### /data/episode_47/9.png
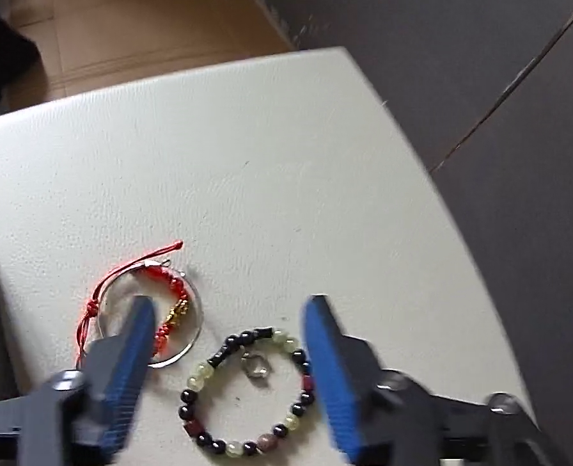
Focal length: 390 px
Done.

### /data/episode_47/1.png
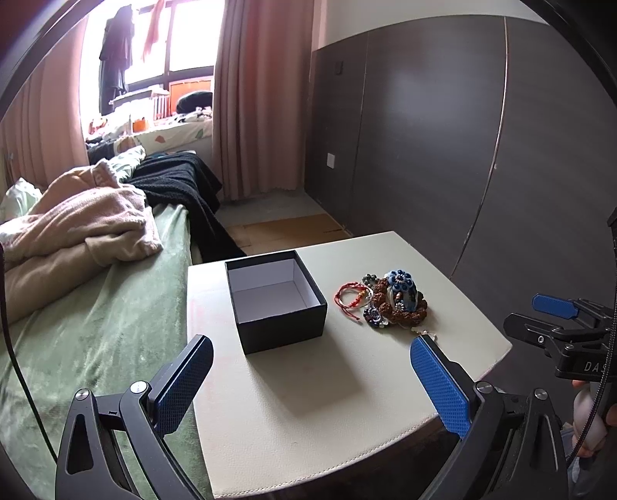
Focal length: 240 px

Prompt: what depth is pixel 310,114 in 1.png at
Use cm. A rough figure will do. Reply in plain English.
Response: Looks like 145 centimetres.

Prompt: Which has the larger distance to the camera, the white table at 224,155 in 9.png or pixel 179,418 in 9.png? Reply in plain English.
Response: The white table at 224,155 in 9.png is more distant.

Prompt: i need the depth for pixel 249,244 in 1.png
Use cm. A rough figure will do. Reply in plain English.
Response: About 125 centimetres.

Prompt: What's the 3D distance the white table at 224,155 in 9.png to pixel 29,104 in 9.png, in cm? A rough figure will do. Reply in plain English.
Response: 69 centimetres or so.

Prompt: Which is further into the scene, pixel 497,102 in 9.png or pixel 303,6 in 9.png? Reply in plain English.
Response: That would be pixel 303,6 in 9.png.

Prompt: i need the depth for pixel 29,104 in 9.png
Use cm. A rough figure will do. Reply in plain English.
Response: 66 centimetres or so.

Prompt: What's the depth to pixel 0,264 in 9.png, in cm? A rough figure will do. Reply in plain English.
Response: Somewhere near 16 centimetres.

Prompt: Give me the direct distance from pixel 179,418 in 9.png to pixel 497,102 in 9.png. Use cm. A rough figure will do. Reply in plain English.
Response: Approximately 58 centimetres.

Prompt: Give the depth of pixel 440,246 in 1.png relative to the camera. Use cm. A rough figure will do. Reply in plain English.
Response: Maybe 77 centimetres.

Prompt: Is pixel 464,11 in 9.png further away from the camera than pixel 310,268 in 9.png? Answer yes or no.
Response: Yes

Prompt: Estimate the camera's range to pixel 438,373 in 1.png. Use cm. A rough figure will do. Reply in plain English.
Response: 8 centimetres from the camera.

